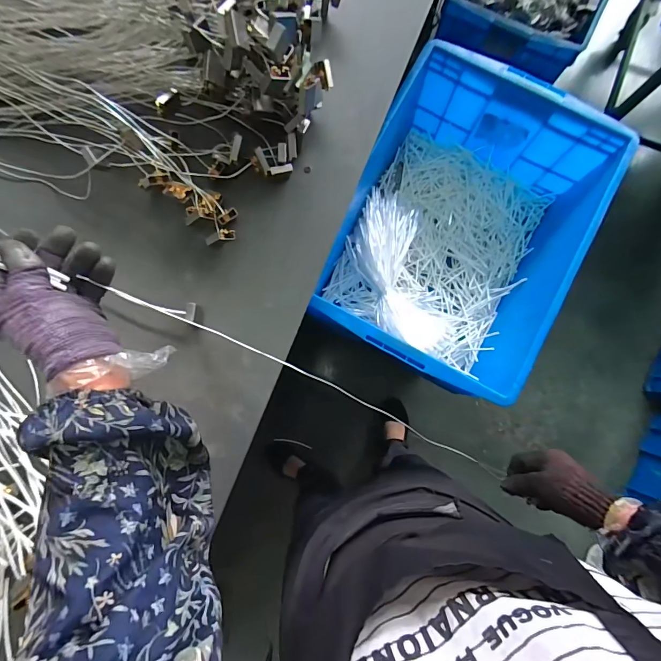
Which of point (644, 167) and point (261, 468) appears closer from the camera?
point (261, 468)

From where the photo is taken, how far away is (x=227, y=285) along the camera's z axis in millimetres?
539

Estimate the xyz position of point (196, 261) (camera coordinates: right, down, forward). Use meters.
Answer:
(-0.191, -0.099, 0.544)

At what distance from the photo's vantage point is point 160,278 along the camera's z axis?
540 millimetres

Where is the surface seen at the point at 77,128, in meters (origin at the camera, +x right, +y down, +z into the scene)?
(-0.357, -0.286, 0.538)

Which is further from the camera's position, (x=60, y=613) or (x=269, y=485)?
(x=269, y=485)

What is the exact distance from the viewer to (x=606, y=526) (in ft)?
1.320

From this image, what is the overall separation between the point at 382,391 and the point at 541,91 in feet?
2.721

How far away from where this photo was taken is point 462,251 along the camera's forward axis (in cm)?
82.7

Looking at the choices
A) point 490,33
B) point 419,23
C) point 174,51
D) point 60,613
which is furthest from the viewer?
point 490,33

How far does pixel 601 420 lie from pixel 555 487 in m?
0.761

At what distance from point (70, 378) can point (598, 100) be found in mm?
1775

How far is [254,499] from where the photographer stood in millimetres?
1168

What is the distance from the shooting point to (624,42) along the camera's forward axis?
4.015 ft

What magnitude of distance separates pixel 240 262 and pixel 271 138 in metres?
0.180

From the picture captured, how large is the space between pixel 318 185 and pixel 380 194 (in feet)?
0.898

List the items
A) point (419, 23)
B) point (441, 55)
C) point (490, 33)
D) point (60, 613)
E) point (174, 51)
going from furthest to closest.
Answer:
point (490, 33)
point (441, 55)
point (419, 23)
point (174, 51)
point (60, 613)

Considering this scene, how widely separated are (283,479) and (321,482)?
0.130 metres

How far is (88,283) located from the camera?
1.138 feet

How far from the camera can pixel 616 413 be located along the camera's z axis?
103.2 cm

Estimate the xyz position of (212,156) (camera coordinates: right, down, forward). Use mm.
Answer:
(-161, -238, 520)

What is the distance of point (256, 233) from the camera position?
53.4cm

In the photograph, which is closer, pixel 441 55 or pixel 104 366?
pixel 104 366
